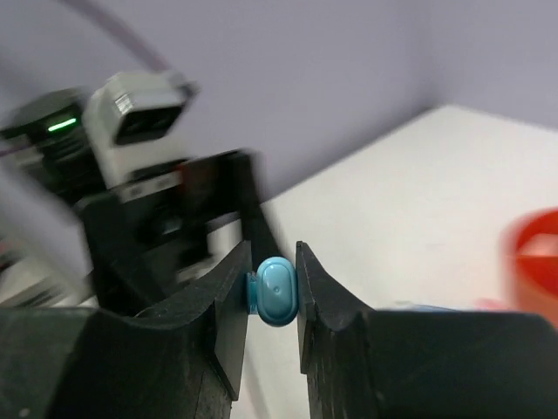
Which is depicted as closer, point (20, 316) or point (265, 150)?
point (20, 316)

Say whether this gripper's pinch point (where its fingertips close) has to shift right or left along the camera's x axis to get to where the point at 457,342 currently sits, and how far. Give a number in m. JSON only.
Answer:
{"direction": "right", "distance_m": 0.022}

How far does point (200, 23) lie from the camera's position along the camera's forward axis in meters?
0.663

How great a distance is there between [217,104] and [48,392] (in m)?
0.761

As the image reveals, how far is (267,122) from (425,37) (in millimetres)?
424

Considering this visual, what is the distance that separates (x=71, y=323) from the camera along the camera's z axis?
0.109 feet

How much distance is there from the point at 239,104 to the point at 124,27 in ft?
0.847

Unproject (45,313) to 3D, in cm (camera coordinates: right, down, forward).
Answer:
(-2.4, 1.1, 3.4)

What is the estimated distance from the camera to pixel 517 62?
637 mm

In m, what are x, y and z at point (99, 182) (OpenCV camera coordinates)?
(-0.139, -0.019, 0.252)

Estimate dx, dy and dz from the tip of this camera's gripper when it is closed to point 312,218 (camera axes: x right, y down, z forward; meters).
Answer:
(0.059, 0.005, 0.557)

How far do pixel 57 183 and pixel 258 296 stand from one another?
0.675 feet

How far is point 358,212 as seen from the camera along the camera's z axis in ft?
2.194

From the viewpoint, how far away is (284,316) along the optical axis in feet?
0.377

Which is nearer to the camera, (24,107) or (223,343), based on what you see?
(223,343)

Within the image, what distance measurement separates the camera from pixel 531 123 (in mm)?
678

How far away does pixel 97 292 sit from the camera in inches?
8.10

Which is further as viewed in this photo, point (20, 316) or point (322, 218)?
point (322, 218)

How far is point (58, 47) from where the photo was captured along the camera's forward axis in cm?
59.0

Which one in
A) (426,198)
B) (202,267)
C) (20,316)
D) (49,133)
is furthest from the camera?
(426,198)

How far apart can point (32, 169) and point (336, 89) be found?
0.727m

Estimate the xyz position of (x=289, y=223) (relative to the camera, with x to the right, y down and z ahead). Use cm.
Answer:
(0.5, 3.5, 72.0)

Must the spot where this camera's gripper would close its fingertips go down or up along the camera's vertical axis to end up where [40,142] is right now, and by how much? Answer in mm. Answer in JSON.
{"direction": "up", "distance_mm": 62}

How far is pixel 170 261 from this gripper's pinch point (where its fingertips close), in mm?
134

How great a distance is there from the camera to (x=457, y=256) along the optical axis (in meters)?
0.510

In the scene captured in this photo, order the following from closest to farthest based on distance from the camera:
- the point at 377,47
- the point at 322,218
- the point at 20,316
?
the point at 20,316, the point at 322,218, the point at 377,47

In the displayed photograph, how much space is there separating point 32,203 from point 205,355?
775 mm
